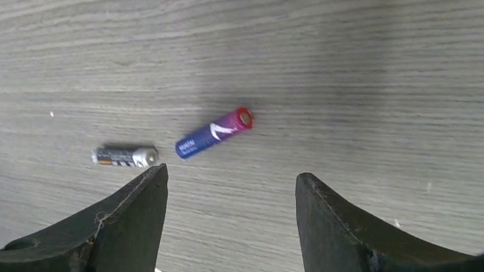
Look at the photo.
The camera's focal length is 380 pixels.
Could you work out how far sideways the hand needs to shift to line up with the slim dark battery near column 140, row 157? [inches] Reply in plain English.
The left/right gap between the gripper fingers and the slim dark battery near column 140, row 157 measures 2 in to the left.
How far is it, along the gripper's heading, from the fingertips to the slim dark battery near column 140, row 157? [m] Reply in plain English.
Counting only the direction the gripper points, the slim dark battery near column 140, row 157 is ahead of the jaw tips by 0.04 m.
